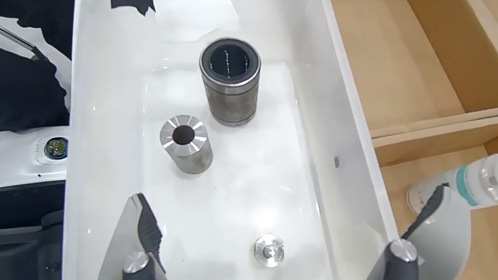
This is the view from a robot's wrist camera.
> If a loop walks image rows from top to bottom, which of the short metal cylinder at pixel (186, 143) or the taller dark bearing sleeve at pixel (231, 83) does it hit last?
The short metal cylinder.
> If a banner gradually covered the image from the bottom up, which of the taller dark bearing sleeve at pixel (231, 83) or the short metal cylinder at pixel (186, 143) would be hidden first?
The short metal cylinder.
